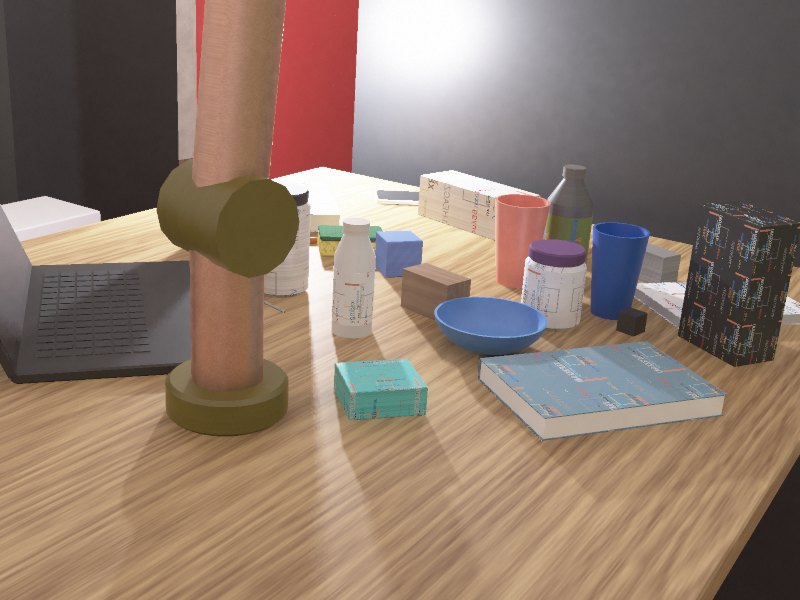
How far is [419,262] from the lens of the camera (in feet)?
4.380

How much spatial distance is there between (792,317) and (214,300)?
75.5cm

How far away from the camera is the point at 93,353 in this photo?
3.324 feet

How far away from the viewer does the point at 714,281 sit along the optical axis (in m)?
1.124

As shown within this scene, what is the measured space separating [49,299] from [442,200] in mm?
665

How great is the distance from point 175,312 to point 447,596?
0.559 metres

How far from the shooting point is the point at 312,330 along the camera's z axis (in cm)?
113.8

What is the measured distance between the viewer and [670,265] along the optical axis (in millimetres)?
1354

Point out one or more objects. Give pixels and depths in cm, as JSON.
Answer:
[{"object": "block", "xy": [431, 288], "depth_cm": 118.3}]

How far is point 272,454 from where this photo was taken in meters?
0.865

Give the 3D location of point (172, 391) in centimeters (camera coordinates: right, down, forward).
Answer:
(-20.4, 8.2, 89.6)

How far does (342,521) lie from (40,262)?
2.342 ft

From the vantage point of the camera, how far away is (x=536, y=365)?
102.2 cm

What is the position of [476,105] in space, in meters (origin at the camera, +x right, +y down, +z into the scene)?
(0.141, -0.358, 1.839)

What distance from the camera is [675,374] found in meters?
1.022

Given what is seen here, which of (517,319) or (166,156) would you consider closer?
(517,319)

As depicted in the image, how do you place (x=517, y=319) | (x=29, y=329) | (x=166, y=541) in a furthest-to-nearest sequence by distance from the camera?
(x=517, y=319), (x=29, y=329), (x=166, y=541)

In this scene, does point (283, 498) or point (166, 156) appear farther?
point (166, 156)
